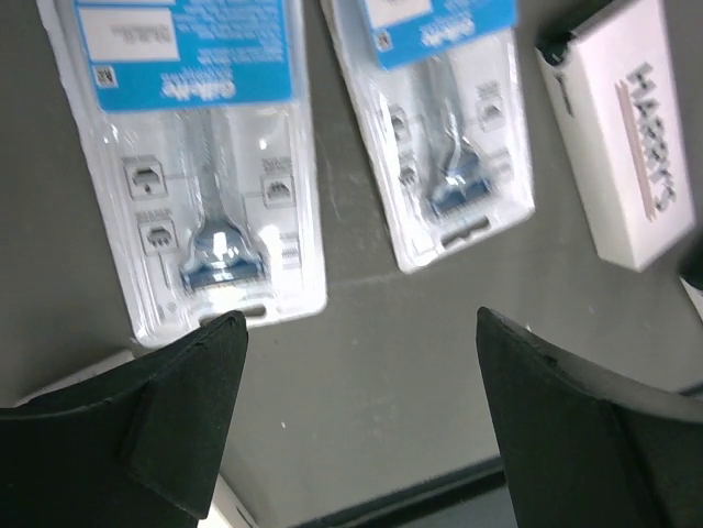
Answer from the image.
<question>From the camera's point of view, which way should the gripper move to reach the blister pack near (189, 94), left or right?
A: left
B: right</question>
<answer>A</answer>
<question>Tapping the blister pack on its right edge sends it which way, toward the centre or away from the centre of the image?
A: away from the centre
B: toward the centre</question>
<answer>A</answer>
